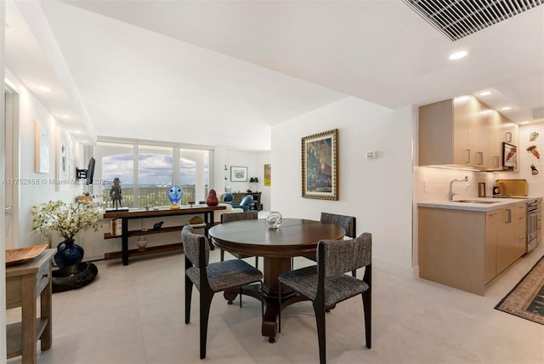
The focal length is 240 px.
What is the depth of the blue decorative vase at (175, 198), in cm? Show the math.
Edges: (175, 185), (175, 208)
Physical span ≈ 38.9 cm
Span in the image = 208 - 185 = 23 px
Distance from the camera = focal length * physical span / span in the image = 240 * 38.9 / 23 = 405.9 cm
